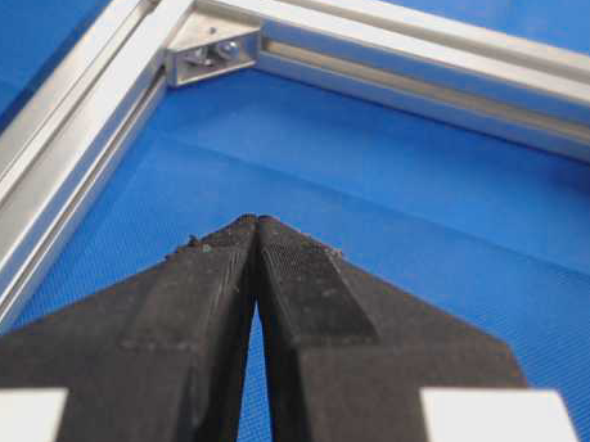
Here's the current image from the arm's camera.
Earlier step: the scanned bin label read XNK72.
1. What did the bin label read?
XNK72
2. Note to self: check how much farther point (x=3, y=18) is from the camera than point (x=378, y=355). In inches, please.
10.7
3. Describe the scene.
Two dark gripper fingers reach in from the bottom of the view, their tips close together. Beyond them is a blue textured surface, bordered on the left and along the top by silver metal rails. The rails meet near the top left, where a small metal bracket joins them.
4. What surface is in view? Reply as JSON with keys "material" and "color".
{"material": "woven fabric or mat", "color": "blue"}
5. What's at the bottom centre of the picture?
Dark gripper fingers
